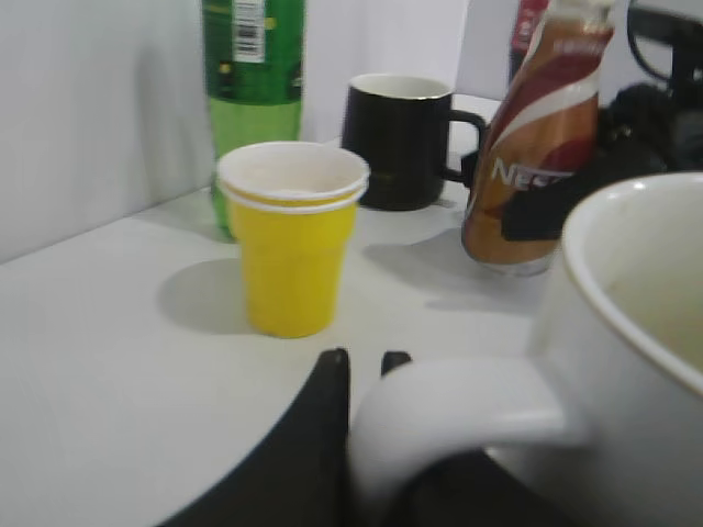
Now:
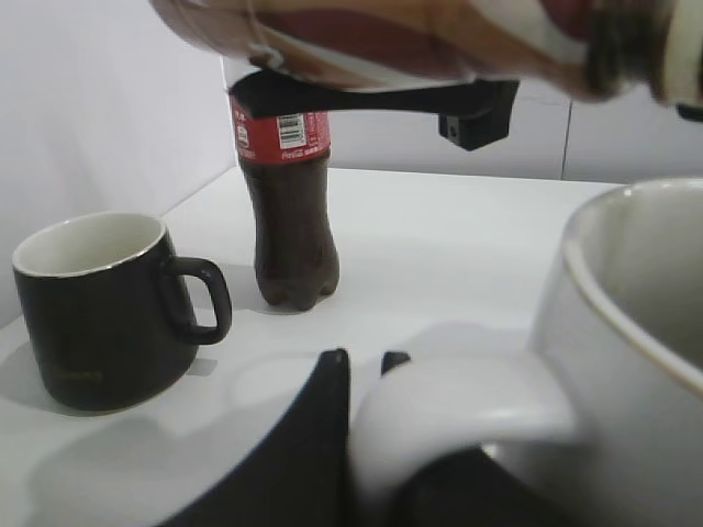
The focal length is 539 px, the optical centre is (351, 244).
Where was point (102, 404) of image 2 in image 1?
[380, 202]
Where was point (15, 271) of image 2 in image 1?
[352, 89]
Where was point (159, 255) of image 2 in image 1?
[447, 104]
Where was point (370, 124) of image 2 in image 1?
hidden
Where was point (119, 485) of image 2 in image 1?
[397, 245]
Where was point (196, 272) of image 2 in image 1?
[470, 122]
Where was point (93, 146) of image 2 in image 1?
[373, 39]
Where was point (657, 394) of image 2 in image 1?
on the gripper
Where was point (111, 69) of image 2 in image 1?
out of view
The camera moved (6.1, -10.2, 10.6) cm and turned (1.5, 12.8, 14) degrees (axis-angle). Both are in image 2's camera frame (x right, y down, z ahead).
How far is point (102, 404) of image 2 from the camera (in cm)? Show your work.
Same point in image 1: (380, 202)
Lens distortion: small
With the camera's turn undone = (380, 202) rotated by (-1.5, -12.8, -14) degrees = (250, 225)
Disparity in y = 225 - 404 = -179 px
Pixels from centre = 225 - 244 = -19 px
Depth = (focal length * move down - pixels from centre * move ahead) / disparity = (539 * (-10.2) - (-19) * 10.6) / (-179) = (-5497.8 - (-201.4)) / (-179) = -5296.4 / (-179) = 29.6 cm
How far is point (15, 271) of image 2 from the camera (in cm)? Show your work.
Same point in image 1: (352, 89)
Lens distortion: small
With the camera's turn undone = (352, 89) rotated by (-1.5, -12.8, -14) degrees = (194, 119)
Disparity in x = 194 - 15 = 179 px
Pixels from centre = 194 - 351 = -157 px
Depth = (focal length * move right - pixels from centre * move ahead) / disparity = (539 * 6.1 - (-157) * 10.6) / 179 = (3287.9 - (-1664.2)) / 179 = 4952.1 / 179 = 27.7 cm
